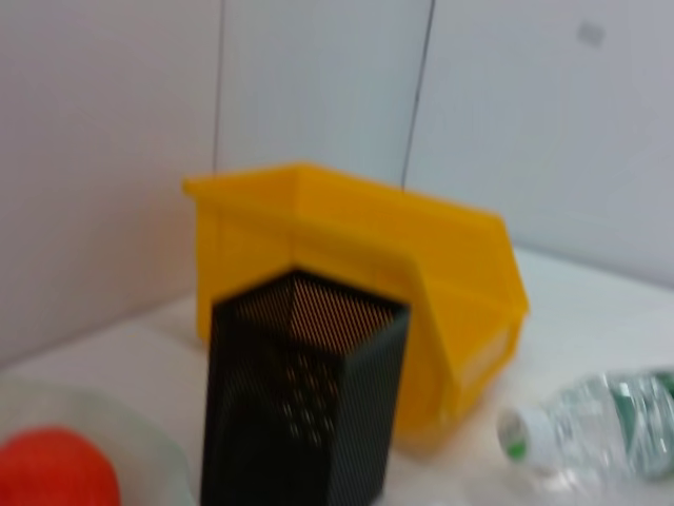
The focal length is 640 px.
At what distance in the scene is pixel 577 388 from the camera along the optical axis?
0.386m

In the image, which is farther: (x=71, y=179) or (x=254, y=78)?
(x=254, y=78)

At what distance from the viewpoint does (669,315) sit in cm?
67.2

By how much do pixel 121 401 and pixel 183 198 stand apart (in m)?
0.186

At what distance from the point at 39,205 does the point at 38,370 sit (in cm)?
10.9

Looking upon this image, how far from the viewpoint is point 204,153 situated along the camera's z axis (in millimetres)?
535

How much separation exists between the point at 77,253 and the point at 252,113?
20.5 centimetres

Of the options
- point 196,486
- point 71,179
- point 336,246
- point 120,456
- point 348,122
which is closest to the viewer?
point 120,456

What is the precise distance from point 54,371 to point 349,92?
43.2 cm

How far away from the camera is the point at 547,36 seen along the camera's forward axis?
77.5 centimetres

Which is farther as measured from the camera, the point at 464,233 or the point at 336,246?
the point at 464,233

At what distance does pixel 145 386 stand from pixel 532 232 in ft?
1.882

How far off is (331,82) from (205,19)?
20.2 centimetres

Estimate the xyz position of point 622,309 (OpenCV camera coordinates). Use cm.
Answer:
(30.4, 5.6, 67.2)

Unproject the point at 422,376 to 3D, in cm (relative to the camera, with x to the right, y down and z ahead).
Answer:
(5.4, 7.0, 37.0)

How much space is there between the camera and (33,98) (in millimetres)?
391

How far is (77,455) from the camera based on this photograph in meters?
0.252

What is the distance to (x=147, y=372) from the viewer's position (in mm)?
439

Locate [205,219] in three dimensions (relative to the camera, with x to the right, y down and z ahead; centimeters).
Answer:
(-8.6, -2.5, 44.6)

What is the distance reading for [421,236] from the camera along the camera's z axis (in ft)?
1.619

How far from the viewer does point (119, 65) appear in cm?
43.8

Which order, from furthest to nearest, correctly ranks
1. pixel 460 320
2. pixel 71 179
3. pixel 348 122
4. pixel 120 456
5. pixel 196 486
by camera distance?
pixel 348 122 → pixel 460 320 → pixel 71 179 → pixel 196 486 → pixel 120 456

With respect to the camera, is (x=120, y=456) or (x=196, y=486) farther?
(x=196, y=486)
